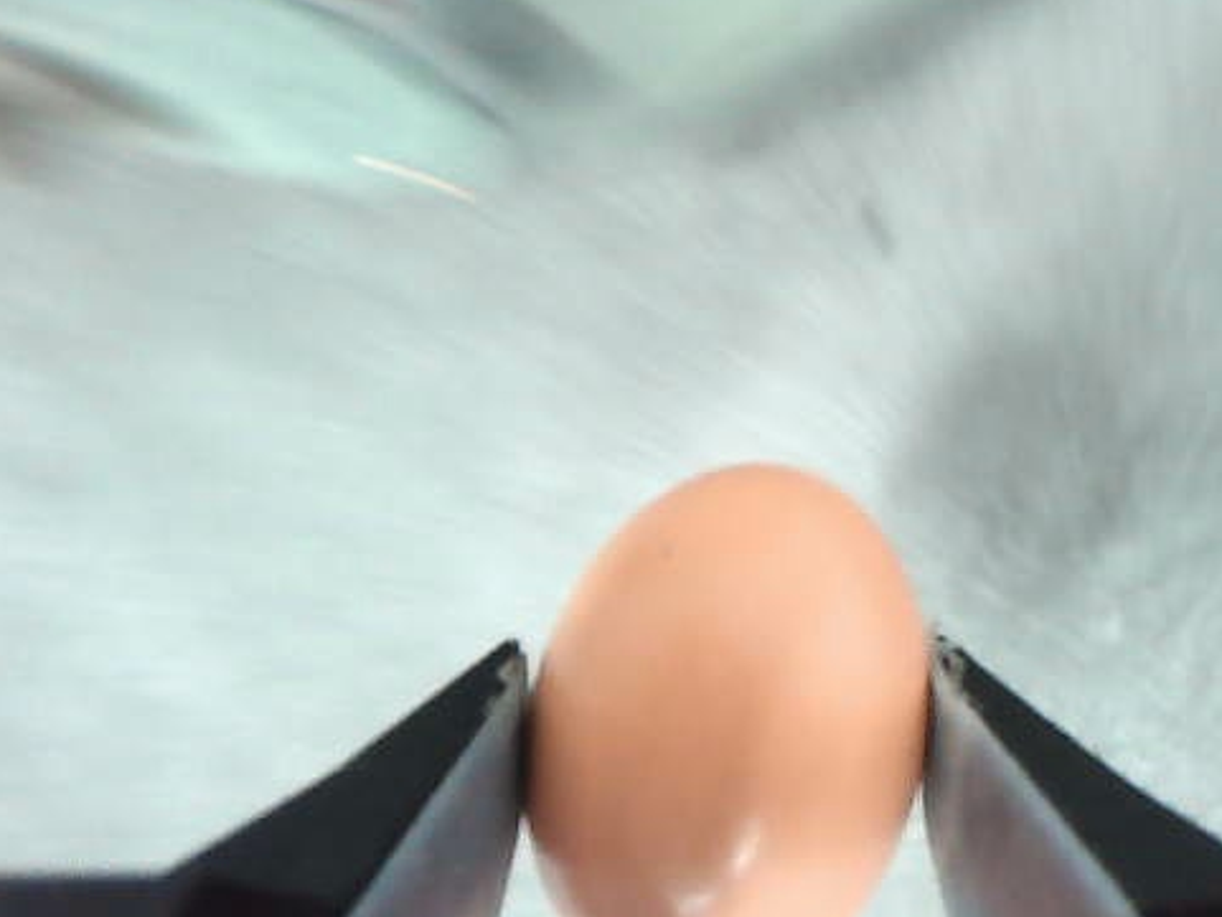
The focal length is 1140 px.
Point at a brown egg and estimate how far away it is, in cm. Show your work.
Location: (727, 737)
Edges: (532, 730), (923, 730)
Span in pixels = 923 − 532 = 391 px
Actual span ≈ 3.9 cm
Distance from the camera = focal length × actual span ÷ span in pixels = 1140 × 3.9 ÷ 391 = 11.4 cm
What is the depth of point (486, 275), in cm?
20.8
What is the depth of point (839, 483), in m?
0.20
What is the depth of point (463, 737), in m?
0.10
